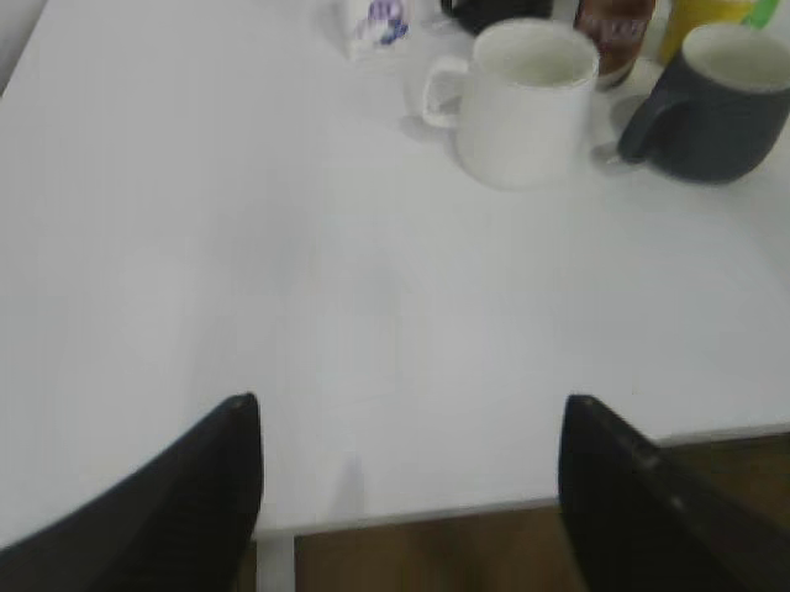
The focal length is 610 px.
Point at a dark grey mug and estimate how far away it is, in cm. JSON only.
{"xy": [722, 104], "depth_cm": 39.2}
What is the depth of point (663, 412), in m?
0.328
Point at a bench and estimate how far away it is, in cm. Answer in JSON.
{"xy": [248, 284], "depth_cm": 38.2}
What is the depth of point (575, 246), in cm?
40.2
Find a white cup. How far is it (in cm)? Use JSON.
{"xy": [525, 101], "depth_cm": 37.9}
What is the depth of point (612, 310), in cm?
37.0
